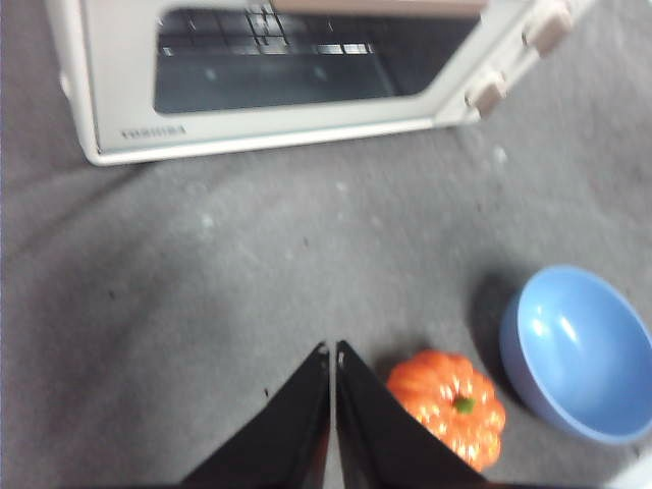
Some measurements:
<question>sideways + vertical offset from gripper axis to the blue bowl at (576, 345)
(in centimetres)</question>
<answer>right by 21.6, down by 16.0</answer>
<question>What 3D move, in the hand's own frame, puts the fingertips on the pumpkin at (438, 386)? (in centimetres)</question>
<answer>right by 6.7, down by 12.1, forward by 14.5</answer>
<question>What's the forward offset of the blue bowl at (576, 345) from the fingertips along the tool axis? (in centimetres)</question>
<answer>25.4</answer>
